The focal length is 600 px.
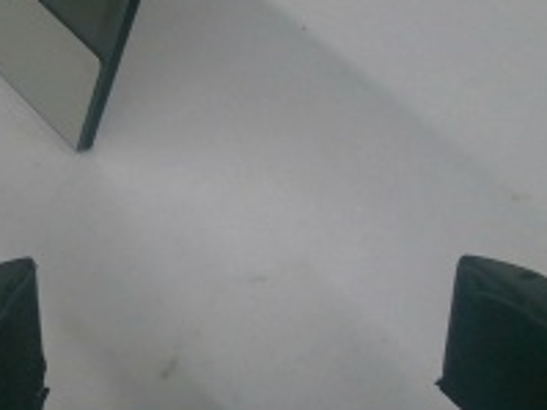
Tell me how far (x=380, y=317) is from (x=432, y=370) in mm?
18

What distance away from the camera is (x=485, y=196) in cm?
20.0

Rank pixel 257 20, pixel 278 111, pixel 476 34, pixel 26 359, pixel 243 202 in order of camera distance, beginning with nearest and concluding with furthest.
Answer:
1. pixel 26 359
2. pixel 243 202
3. pixel 278 111
4. pixel 257 20
5. pixel 476 34

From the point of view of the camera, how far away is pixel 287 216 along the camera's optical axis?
0.170 metres

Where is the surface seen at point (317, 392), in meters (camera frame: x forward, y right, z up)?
(0.140, 0.010, -0.044)

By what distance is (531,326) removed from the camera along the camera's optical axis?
82 mm

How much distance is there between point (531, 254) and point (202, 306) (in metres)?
0.106

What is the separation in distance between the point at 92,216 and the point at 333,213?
6.9 cm

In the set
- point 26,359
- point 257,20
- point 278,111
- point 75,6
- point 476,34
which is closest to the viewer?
point 26,359

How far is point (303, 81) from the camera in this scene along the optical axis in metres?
0.206

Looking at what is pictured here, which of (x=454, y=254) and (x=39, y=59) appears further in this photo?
(x=454, y=254)

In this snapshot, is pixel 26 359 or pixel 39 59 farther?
pixel 39 59

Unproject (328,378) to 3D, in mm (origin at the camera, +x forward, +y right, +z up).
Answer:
(144, 13, -42)

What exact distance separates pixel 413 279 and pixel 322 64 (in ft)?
0.277

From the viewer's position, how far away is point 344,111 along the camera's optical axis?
0.668 feet

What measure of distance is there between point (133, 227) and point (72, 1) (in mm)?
56

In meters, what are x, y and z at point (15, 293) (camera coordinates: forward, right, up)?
(0.080, -0.037, -0.012)

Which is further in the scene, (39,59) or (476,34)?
(476,34)

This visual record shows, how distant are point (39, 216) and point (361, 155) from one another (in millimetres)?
100

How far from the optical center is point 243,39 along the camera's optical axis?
209mm

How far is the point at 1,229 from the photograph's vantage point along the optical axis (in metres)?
0.138

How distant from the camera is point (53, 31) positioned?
0.482 ft

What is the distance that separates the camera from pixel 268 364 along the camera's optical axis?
14.0cm
